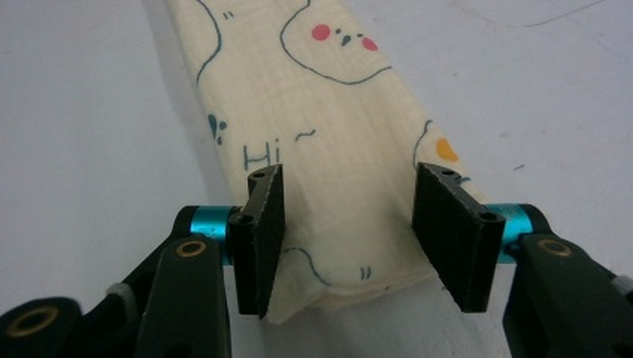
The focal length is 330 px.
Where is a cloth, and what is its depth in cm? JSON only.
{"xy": [312, 108], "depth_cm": 12.5}
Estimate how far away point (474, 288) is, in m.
0.068
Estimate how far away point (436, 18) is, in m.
0.159
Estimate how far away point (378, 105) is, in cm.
12.0
